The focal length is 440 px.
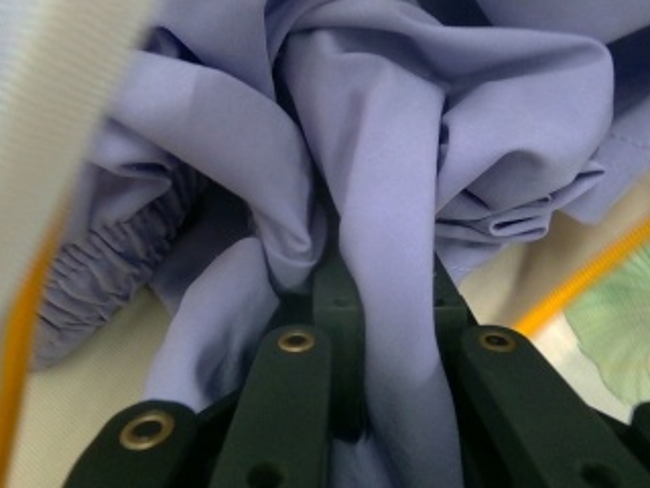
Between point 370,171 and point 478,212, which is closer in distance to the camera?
point 370,171

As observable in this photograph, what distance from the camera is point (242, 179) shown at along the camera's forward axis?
0.083m

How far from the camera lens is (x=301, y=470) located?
4.9cm

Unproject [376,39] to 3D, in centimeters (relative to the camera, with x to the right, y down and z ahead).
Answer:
(1.0, -3.8, 8.3)

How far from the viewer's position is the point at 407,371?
7.1 cm

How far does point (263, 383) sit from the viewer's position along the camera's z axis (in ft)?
0.204

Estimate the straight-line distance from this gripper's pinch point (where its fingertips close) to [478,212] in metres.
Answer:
0.033

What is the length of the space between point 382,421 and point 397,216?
3.5 cm

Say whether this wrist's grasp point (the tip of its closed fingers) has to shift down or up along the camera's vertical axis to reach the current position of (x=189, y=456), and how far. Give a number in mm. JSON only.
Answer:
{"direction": "down", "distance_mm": 19}

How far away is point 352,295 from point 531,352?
30mm

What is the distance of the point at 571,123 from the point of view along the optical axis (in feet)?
0.293

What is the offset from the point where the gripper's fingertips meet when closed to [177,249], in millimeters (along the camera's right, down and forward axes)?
(-53, -6, 14)

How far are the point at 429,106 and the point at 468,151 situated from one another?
1.1 cm

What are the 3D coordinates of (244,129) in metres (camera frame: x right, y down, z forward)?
(-0.014, -0.021, 0.080)

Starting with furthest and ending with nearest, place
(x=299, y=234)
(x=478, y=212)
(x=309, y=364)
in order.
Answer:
(x=478, y=212) → (x=299, y=234) → (x=309, y=364)

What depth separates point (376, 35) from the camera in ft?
0.272

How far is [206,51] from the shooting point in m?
0.082

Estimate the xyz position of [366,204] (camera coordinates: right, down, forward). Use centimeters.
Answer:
(0.7, -0.7, 7.7)

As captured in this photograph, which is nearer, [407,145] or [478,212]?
[407,145]

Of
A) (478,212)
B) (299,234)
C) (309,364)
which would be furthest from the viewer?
(478,212)

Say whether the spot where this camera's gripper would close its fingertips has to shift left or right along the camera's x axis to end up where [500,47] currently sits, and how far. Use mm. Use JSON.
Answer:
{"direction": "right", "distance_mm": 23}

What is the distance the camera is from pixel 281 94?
0.091m

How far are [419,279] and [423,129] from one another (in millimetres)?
27

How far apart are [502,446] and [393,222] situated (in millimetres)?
37

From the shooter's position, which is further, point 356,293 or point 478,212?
point 478,212

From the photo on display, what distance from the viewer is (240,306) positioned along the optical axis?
0.088 metres

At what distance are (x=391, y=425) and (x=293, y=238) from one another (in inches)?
1.53
